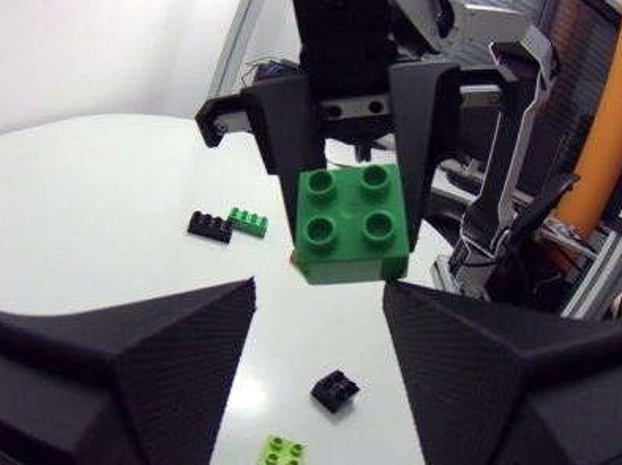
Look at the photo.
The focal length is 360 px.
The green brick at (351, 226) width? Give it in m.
0.030 m
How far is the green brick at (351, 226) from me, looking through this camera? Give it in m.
0.099 m
